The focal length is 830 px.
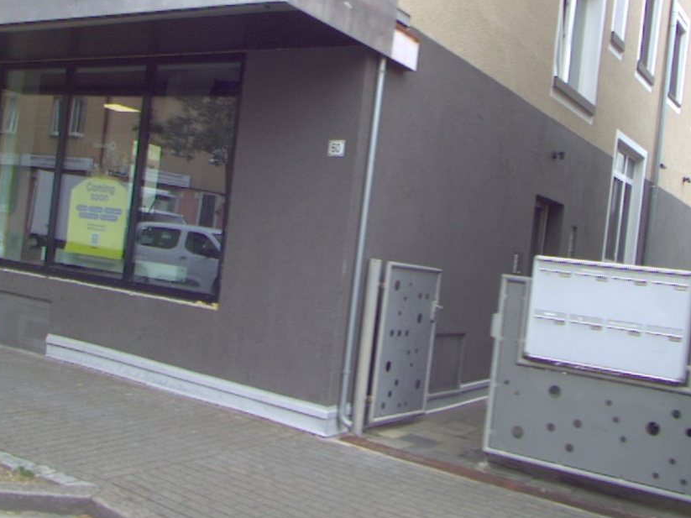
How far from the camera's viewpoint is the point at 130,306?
7.75 m

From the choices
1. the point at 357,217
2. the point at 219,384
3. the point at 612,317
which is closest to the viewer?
the point at 612,317

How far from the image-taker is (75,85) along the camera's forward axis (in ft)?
28.1

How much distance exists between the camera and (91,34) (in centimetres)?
726

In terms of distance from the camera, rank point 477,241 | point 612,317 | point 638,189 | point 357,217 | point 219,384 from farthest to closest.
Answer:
point 638,189 > point 477,241 > point 219,384 > point 357,217 > point 612,317

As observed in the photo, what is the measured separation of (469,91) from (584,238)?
448 centimetres

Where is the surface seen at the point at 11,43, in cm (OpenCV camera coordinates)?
(-325, -202, 796)

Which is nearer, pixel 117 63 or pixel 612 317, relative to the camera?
pixel 612 317

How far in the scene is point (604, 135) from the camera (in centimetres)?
1220

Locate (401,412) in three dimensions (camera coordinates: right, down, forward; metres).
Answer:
(0.48, 1.28, 7.18)

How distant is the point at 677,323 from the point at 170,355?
421cm

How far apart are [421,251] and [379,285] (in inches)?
37.2

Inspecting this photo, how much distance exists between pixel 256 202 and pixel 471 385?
10.6 ft

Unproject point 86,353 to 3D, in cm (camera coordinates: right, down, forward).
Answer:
(-252, 88, 800)

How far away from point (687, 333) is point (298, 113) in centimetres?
337

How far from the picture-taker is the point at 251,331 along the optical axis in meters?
6.99

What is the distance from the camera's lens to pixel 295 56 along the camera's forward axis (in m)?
6.89

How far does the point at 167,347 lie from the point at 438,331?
2.55 m

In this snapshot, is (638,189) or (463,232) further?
(638,189)

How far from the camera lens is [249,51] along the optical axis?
7.17 m

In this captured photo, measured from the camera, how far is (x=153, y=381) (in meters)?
7.53

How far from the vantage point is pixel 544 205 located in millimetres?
10870

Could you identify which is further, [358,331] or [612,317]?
[358,331]
